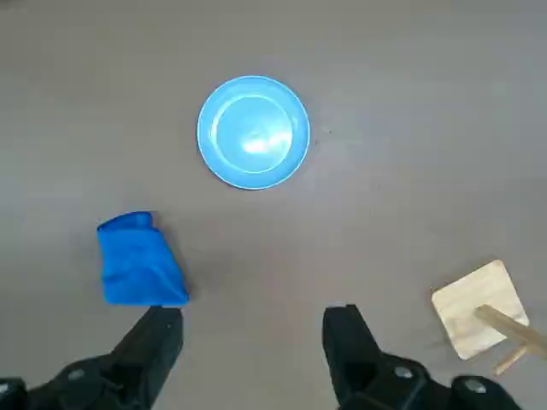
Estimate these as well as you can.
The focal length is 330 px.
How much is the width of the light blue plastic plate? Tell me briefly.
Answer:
About 19.7 centimetres.
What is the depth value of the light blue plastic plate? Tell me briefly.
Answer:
59.8 centimetres, roughly.
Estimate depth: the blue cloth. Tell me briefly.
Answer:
I'd say 58.3 centimetres.
